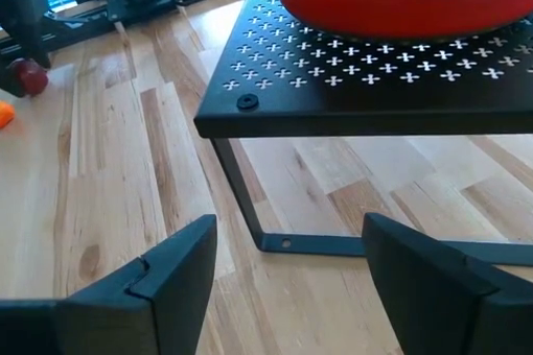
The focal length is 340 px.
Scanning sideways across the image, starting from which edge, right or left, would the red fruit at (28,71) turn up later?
Right.
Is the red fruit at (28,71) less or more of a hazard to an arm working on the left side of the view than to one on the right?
More.
